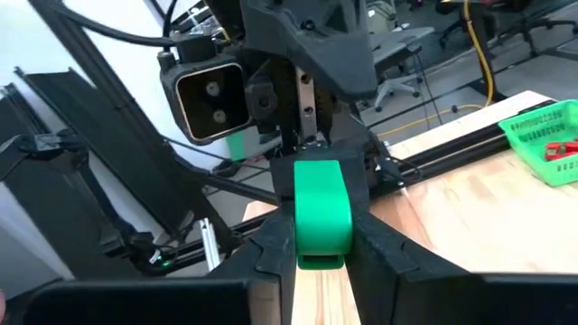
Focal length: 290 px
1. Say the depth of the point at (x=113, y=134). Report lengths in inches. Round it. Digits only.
104
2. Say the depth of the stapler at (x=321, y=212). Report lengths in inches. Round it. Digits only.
3
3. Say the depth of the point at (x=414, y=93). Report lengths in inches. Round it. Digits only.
123
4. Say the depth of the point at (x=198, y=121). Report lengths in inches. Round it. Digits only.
7
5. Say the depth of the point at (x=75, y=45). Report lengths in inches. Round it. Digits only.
20
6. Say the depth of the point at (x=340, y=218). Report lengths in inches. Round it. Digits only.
3
